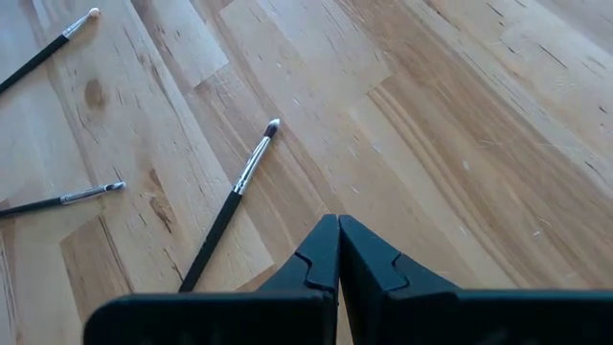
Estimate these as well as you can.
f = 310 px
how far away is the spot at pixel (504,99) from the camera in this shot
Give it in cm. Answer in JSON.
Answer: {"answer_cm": 17.6}
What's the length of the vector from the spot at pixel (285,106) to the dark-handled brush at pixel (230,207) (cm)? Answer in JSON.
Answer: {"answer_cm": 7.5}
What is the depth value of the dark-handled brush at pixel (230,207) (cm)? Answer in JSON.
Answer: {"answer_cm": 19.2}
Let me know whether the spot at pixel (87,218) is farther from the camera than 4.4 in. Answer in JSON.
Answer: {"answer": true}
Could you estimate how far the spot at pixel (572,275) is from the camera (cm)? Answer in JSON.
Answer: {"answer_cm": 14.5}
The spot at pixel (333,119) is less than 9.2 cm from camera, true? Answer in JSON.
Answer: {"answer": false}
